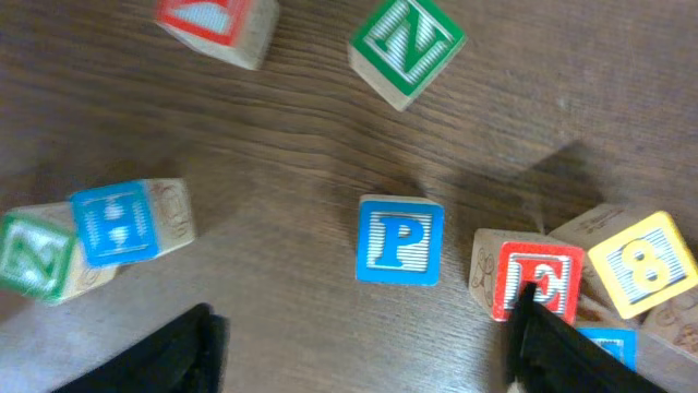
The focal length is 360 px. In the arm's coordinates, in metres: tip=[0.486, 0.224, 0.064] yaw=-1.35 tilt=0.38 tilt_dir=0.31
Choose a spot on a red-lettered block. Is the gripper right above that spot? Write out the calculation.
Red-lettered block: at (224, 27)
Spot straight below the gripper: (351, 264)
Gap right in the picture ≈ -0.045 m
Gap up in the picture ≈ 0.094 m
Picture right, in the arm's axes = (cos(yaw), sin(yaw)) = (cos(-1.35), sin(-1.35)) = (0.219, -0.976)
Picture up, in the arm's axes = (-sin(yaw), cos(yaw)) = (0.976, 0.219)
Move = gap right · picture right + gap up · picture up = -0.045 · (0.219, -0.976) + 0.094 · (0.976, 0.219) = (0.082, 0.065) m
Target = tip + move = (0.486, 0.224) + (0.082, 0.065) = (0.568, 0.289) m
Length of the move = √(0.082² + 0.065²) = 0.105 m
Lined up (within 0.02 m)? 0.105 ≥ 0.02, so no
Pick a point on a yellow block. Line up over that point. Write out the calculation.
Yellow block: at (644, 261)
Spot straight below the gripper: (351, 264)
Gap right in the picture ≈ 0.108 m
Gap up in the picture ≈ 0.011 m
Picture right, in the arm's axes = (cos(yaw), sin(yaw)) = (cos(-1.35), sin(-1.35)) = (0.219, -0.976)
Picture up, in the arm's axes = (-sin(yaw), cos(yaw)) = (0.976, 0.219)
Move = gap right · picture right + gap up · picture up = 0.108 · (0.219, -0.976) + 0.011 · (0.976, 0.219) = (0.034, -0.103) m
Target = tip + move = (0.486, 0.224) + (0.034, -0.103) = (0.520, 0.121) m
Length of the move = √(0.034² + (-0.103)²) = 0.108 m
Lined up before the move (within 0.02 m)? 0.108 ≥ 0.02, so no
